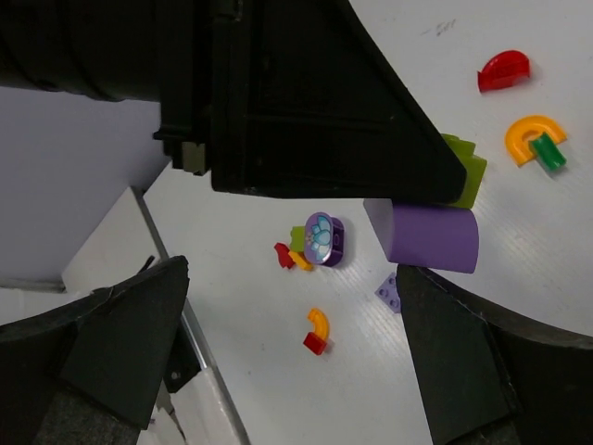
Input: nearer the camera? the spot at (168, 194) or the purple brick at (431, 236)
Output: The purple brick at (431, 236).
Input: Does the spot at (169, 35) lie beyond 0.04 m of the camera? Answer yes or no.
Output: Yes.
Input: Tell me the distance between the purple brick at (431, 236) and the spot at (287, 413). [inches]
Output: ~16 in.
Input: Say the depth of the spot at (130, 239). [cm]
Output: ~68 cm.
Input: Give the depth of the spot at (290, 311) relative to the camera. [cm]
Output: ~47 cm.
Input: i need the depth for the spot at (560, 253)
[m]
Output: ~0.33 m.
